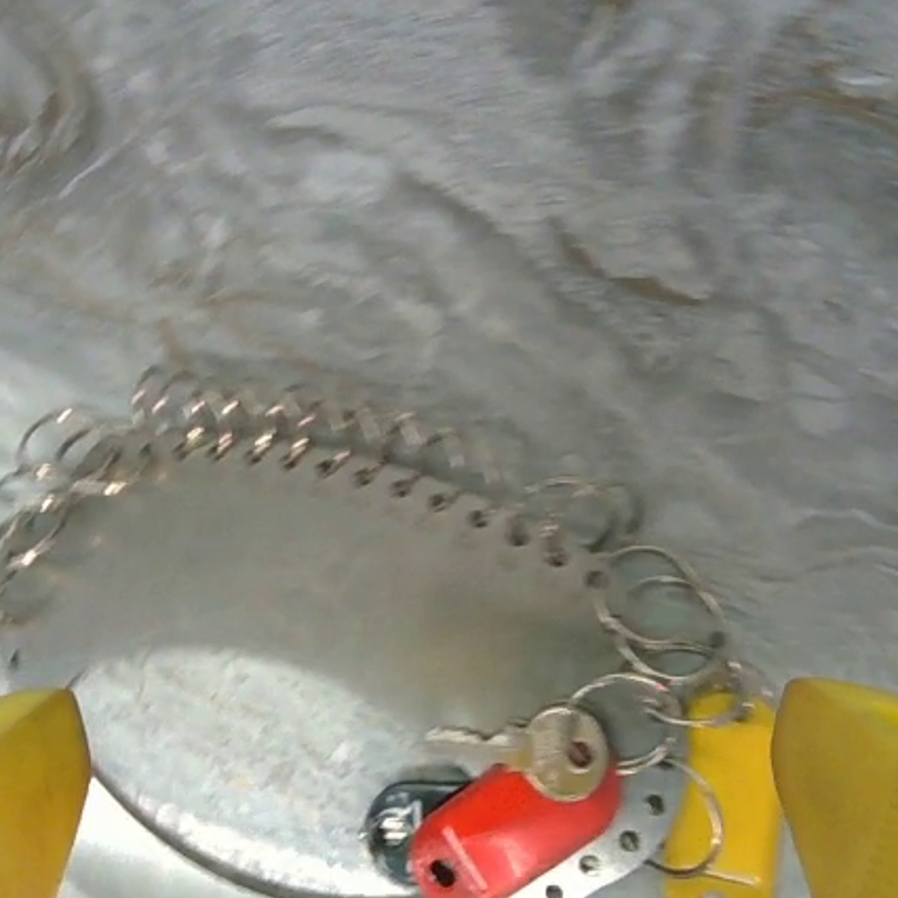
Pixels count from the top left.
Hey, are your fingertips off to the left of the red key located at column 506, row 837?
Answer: Yes
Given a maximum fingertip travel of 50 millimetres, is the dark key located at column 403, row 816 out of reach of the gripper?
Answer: Yes
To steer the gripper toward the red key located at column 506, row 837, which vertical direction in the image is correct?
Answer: down
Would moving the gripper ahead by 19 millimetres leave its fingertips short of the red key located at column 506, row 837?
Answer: Yes
